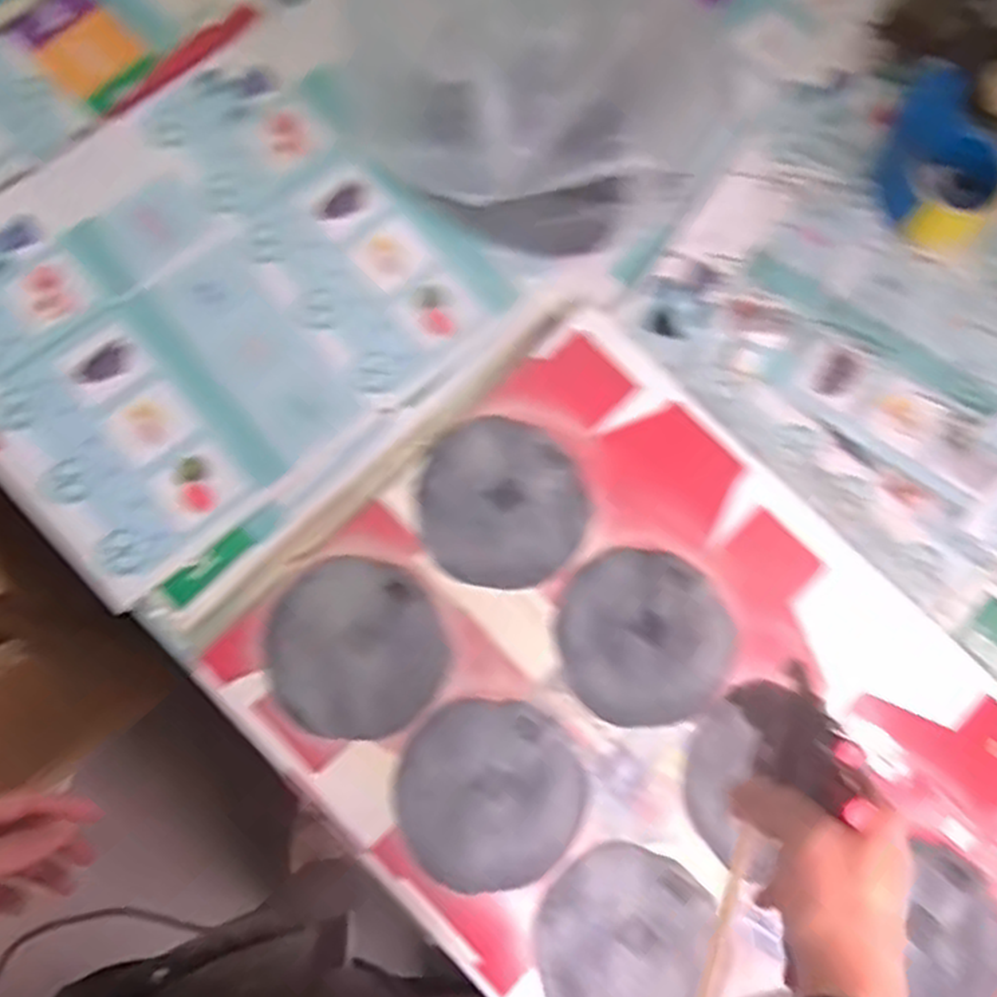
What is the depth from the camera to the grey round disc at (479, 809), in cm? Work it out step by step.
Edge pixels: (392, 793), (589, 793)
Physical size across the view ≈ 15.4 cm
Size in pixels = 589 - 392 = 197 px
Focal length ≈ 890 px
Depth = focal length · physical size / size in pixels = 890 · 15.4 / 197 = 69.6 cm
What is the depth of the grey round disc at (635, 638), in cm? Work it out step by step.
Edge pixels: (554, 637), (738, 637)
Physical size across the view ≈ 15.2 cm
Size in pixels = 738 - 554 = 184 px
Depth = focal length · physical size / size in pixels = 890 · 15.2 / 184 = 73.5 cm
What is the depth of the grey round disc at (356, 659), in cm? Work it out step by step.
Edge pixels: (262, 648), (450, 648)
Physical size across the view ≈ 15.2 cm
Size in pixels = 450 - 262 = 188 px
Depth = focal length · physical size / size in pixels = 890 · 15.2 / 188 = 72.0 cm
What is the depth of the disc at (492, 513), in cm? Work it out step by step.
Edge pixels: (416, 504), (592, 505)
Physical size across the view ≈ 15.0 cm
Size in pixels = √((592 - 416)² + (505 - 504)²) = 176 px
Depth = focal length · physical size / size in pixels = 890 · 15.0 / 176 = 75.9 cm
